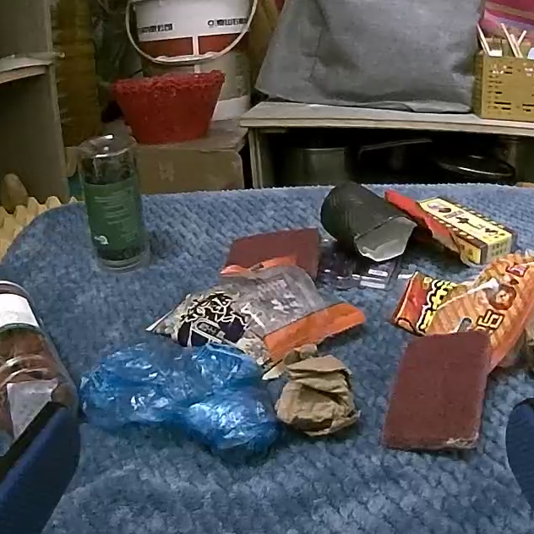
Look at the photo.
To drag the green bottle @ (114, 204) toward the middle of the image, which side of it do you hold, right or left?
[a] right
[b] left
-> a
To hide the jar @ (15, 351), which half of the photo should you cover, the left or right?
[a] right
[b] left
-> b
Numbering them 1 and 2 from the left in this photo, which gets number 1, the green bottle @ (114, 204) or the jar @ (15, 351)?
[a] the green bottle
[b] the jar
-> b
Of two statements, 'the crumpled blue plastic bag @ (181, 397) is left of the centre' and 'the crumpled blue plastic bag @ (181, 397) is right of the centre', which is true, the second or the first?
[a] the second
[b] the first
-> b
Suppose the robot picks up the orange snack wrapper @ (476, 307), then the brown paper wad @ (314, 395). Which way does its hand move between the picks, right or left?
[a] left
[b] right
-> a
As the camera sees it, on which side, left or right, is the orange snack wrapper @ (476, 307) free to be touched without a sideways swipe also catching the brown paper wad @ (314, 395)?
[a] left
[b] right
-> b
